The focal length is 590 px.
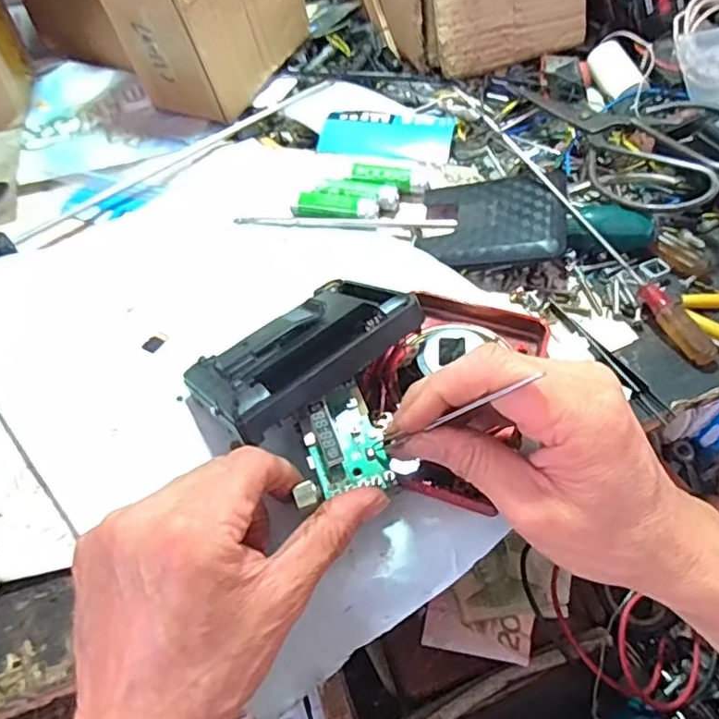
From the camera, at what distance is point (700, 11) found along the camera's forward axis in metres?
0.50

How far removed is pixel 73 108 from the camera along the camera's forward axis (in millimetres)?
540

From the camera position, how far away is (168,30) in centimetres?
44.4

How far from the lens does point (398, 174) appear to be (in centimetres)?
43.5

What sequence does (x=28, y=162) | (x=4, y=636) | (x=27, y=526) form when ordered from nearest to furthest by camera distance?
1. (x=4, y=636)
2. (x=27, y=526)
3. (x=28, y=162)

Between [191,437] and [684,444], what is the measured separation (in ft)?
1.28

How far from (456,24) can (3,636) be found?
0.51 metres

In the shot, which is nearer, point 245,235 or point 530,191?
point 530,191

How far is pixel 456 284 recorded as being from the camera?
0.38m

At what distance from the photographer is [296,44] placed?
0.55 meters

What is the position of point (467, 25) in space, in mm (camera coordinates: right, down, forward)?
(91, -281, 485)

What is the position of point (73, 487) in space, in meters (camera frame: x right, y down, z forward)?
(-0.147, 0.066, 0.315)

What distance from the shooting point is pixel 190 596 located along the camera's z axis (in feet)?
0.73

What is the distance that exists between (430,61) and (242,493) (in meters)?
0.43

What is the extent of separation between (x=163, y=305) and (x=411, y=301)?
17.8 cm

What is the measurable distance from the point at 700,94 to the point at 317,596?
1.596 feet

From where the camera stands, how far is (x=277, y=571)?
0.25 meters

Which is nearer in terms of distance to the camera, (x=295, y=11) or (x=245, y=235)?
(x=245, y=235)

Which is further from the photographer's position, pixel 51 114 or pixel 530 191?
pixel 51 114

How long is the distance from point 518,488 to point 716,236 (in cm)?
27.5

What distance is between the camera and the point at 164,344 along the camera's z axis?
377mm

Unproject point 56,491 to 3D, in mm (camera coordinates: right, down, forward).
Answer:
(-155, 68, 315)

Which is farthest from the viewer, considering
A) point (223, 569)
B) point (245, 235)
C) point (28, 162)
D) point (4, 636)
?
point (28, 162)
